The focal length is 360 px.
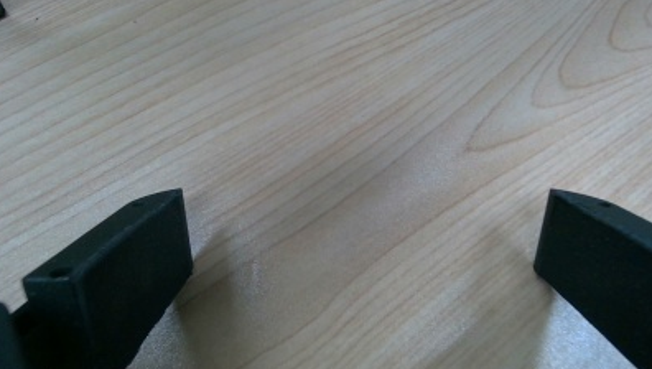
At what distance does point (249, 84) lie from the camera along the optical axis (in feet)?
0.555

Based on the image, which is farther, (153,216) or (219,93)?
(219,93)

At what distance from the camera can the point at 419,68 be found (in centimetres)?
17.3

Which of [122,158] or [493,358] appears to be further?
[122,158]

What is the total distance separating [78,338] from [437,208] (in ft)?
0.387

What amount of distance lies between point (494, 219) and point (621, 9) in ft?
0.500

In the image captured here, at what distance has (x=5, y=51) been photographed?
181 mm

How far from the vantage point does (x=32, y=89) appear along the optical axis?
16.9 cm

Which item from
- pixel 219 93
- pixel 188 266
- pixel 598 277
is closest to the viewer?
pixel 598 277

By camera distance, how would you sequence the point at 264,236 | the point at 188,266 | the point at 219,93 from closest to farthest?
the point at 188,266 → the point at 264,236 → the point at 219,93

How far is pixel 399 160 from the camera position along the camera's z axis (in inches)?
5.90

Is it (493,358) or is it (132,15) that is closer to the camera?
(493,358)

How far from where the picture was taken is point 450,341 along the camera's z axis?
0.390 ft

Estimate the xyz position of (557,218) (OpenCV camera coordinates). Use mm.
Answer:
(58, 9, 90)

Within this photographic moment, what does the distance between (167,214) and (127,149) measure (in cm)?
8.5

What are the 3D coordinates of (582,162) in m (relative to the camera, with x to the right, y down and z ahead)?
(0.107, -0.009, 0.149)

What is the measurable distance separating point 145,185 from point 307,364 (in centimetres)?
9.4

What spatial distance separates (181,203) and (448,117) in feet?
0.389

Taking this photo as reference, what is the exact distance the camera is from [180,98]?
0.166 metres

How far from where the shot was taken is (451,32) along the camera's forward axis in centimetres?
18.3

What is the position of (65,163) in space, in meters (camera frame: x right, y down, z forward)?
(-0.111, -0.009, 0.150)

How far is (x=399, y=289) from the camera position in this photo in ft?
0.415

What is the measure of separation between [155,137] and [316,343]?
10.9cm
